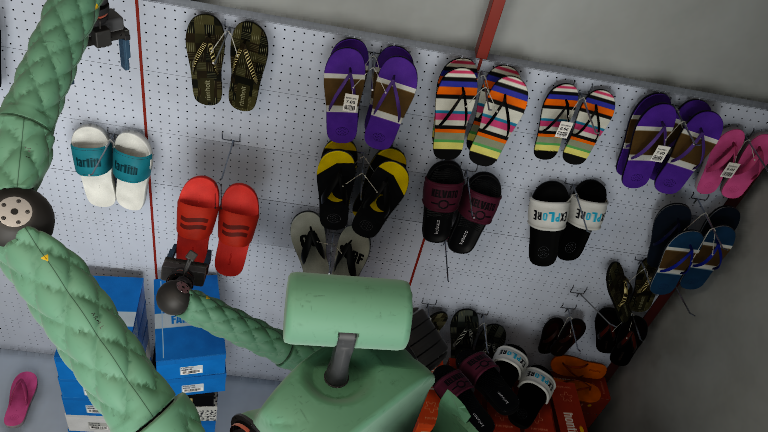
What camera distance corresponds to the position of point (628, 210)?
81.89 inches

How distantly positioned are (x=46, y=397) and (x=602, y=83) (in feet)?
7.429

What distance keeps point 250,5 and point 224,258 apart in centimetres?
69.2

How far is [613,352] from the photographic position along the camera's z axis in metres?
2.422

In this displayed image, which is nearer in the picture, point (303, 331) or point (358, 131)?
point (303, 331)

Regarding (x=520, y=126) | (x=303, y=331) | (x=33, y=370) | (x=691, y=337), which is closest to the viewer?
(x=303, y=331)

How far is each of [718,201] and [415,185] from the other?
0.941m

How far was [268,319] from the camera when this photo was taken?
247.8cm

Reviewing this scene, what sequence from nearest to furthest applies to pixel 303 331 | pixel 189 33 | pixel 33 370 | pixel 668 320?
pixel 303 331 → pixel 189 33 → pixel 668 320 → pixel 33 370

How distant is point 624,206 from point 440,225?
0.580m

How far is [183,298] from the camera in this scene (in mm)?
1636

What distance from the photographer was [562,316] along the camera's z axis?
7.999 feet

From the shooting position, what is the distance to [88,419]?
2275 mm

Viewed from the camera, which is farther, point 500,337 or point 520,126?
point 500,337

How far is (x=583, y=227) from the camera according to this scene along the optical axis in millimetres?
1984

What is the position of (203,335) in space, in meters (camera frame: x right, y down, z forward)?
(-0.573, 0.379, 2.101)

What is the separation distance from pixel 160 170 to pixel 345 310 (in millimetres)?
1191

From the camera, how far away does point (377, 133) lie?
176.4 centimetres

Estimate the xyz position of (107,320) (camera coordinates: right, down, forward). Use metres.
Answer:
(-0.440, 0.166, 1.052)

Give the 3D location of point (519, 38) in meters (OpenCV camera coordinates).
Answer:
(0.356, -0.466, 1.738)

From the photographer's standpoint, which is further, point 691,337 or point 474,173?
point 691,337

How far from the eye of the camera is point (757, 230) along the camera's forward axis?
6.414 feet

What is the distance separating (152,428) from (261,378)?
176.2 cm
